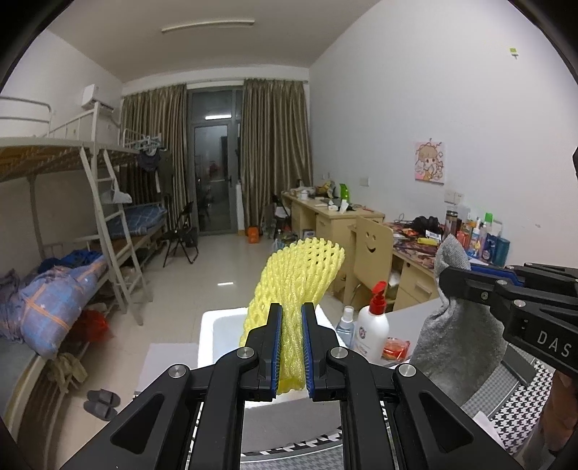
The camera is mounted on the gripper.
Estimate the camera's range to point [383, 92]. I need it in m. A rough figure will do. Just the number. 1.57
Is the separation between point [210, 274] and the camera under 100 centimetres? Nope
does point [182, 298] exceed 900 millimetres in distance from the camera Yep
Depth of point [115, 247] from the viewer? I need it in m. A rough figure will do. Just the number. 1.77
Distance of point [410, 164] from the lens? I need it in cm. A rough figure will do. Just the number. 150
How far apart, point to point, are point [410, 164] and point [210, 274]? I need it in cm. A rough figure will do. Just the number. 227
